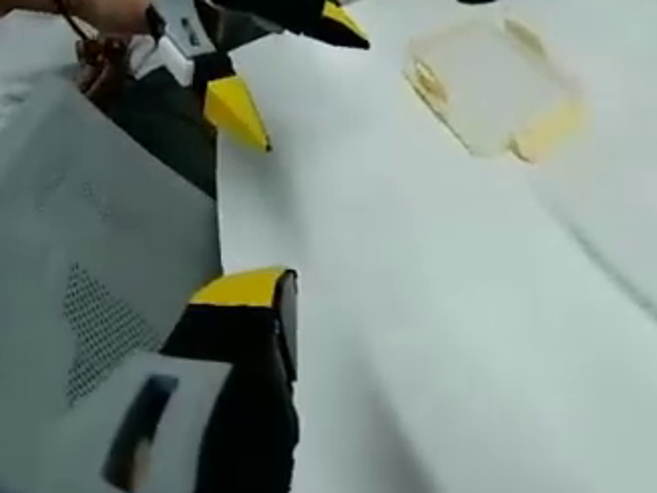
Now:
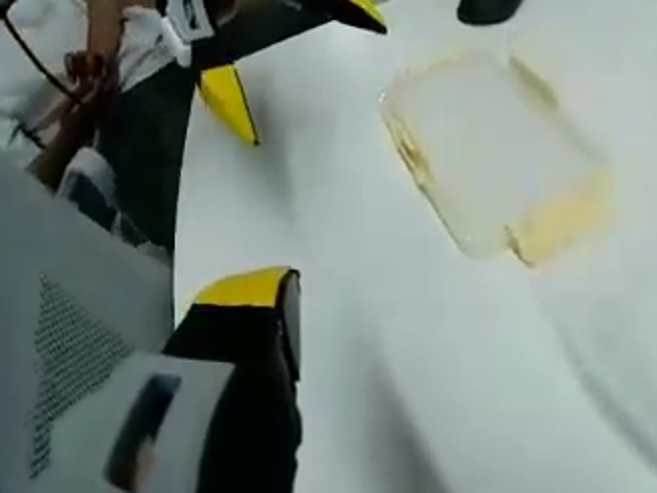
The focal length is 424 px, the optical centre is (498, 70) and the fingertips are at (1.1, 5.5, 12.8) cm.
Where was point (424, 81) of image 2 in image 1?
[435, 41]
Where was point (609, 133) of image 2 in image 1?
[591, 75]
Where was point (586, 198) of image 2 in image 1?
[572, 118]
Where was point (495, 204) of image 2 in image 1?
[497, 121]
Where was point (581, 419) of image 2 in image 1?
[576, 271]
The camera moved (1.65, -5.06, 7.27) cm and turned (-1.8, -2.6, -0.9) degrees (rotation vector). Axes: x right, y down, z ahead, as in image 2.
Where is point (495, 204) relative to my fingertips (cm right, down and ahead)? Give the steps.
Match in image 1: (497, 121)
Lens distortion: small
With the camera's turn undone = (497, 121) rotated by (1.8, 2.6, 0.9) degrees = (516, 108)
Parallax in y = 108 - 204 = -96 px
Pixels from centre = 108 - 70 = 38 px
Depth = (focal length · move down - pixels from centre · move ahead) / parallax = (424 · (-5.06) - 38 · 7.27) / (-96) = (-2145.44 - 276.26) / (-96) = -2421.7 / (-96) = 25.2 cm
Right of the camera ≈ -0.2 cm
Down from the camera ≈ 8.2 cm
Offset = (right, down, depth) - fingertips = (-0.2, 8.2, 25.2) - (1.1, 5.5, 12.8) = (-1.3, 2.7, 12.4) cm
If I closed now, would that point be between the fingertips? no
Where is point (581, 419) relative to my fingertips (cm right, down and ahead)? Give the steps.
Match in image 1: (576, 271)
Lens distortion: too large to triangulate
Depth by eye ≈ 13.9 cm
Right of the camera ≈ 3.7 cm
Down from the camera ≈ 15.6 cm
Offset = (right, down, depth) - fingertips = (3.7, 15.6, 13.9) - (1.1, 5.5, 12.8) = (2.6, 10.1, 1.1) cm
If I closed now, would that point be between the fingertips? no
